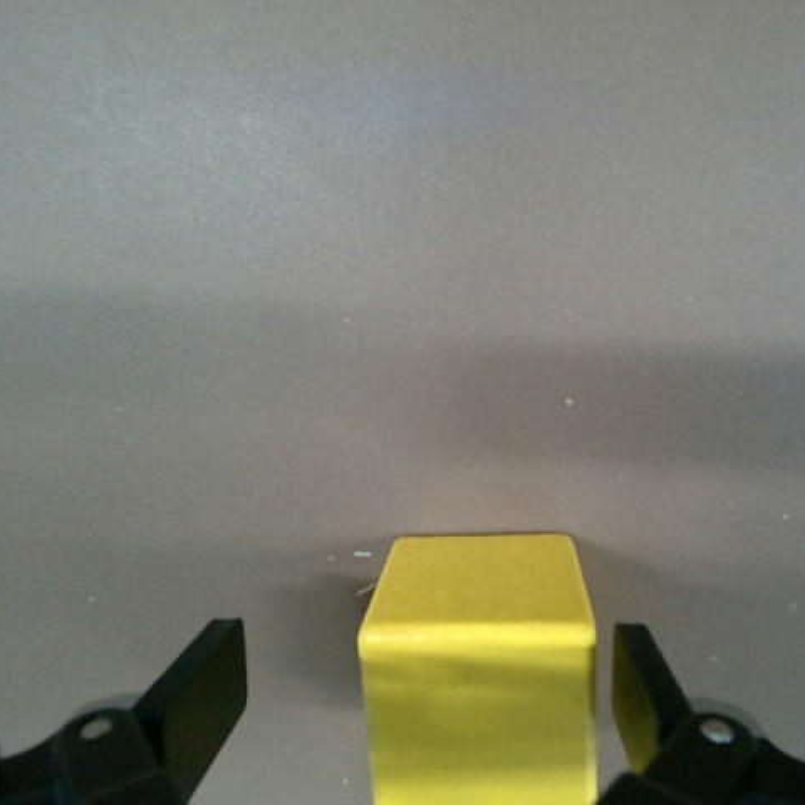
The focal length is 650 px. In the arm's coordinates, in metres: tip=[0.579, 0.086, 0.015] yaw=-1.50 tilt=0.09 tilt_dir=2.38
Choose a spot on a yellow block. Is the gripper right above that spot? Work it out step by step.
Yellow block: pixel (475, 671)
Where the gripper would land: (436, 641)
Offset right in the image ≈ 0.012 m
Offset up in the image ≈ 0.008 m (measured in the arm's xy plane; from this camera angle, the point appears below the landing spot)
Image right, in the arm's axes = (cos(yaw), sin(yaw)) = (cos(-1.50), sin(-1.50)) = (0.071, -0.997)
Image up, in the arm's axes = (-sin(yaw), cos(yaw)) = (0.997, 0.071)
Move = offset right * image right + offset up * image up = 0.012 * (0.071, -0.997) + 0.008 * (0.997, 0.071) = (0.009, -0.011) m
New position = tip + move = (0.579, 0.086) + (0.009, -0.011) = (0.588, 0.075) m
Distance to move = sqrt(0.009^2 + (-0.011)^2) = 0.014 m
Lined up (within 0.02 m)? 0.014 < 0.02, so yes
